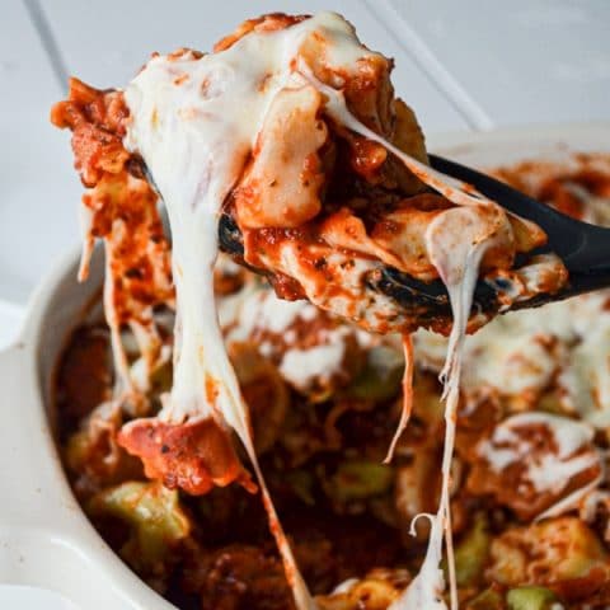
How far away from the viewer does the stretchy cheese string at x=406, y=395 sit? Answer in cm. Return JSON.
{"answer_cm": 57}
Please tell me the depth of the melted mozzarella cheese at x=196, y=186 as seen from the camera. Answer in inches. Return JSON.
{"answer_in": 22}
